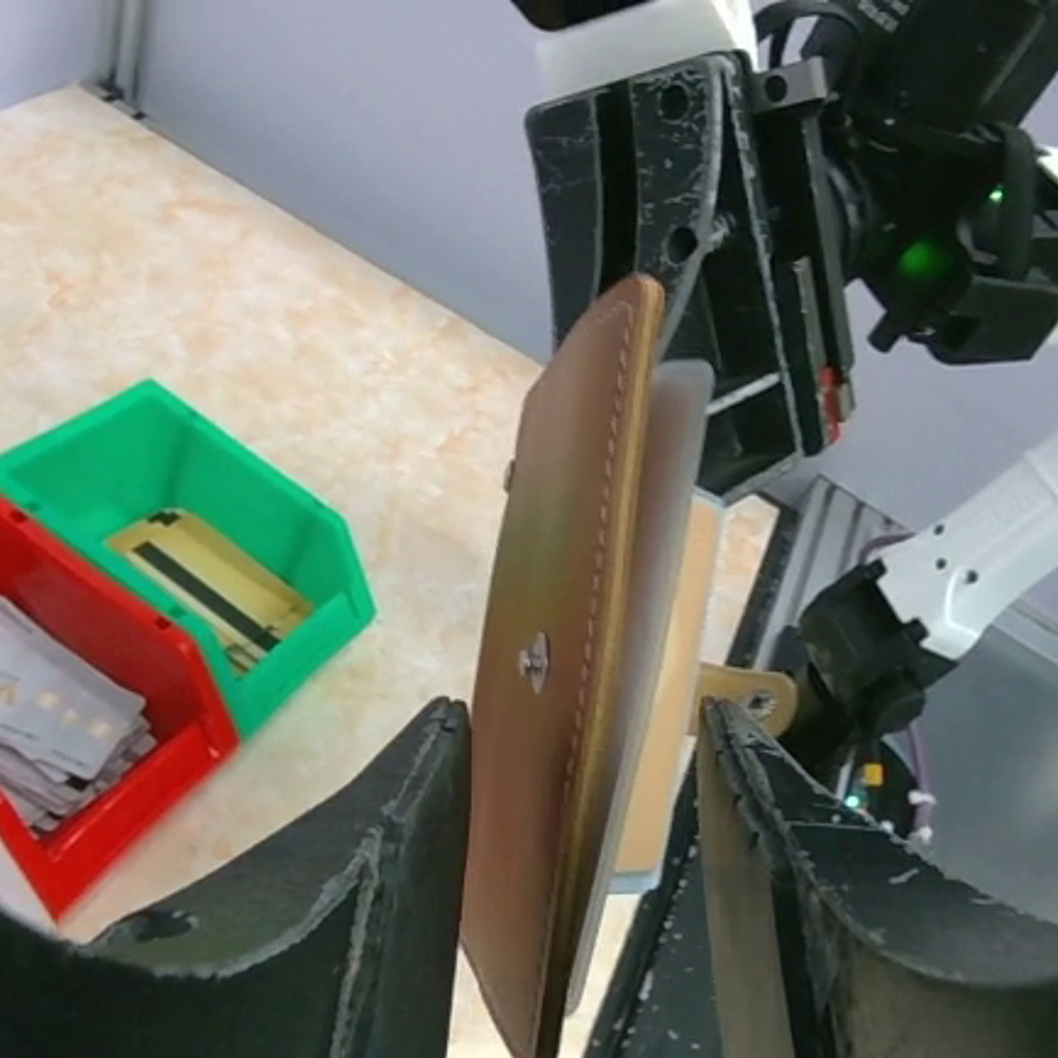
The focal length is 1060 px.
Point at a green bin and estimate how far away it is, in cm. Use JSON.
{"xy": [138, 458], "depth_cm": 60.7}
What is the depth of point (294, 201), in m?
0.97
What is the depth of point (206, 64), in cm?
92.4
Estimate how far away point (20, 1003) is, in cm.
3.8
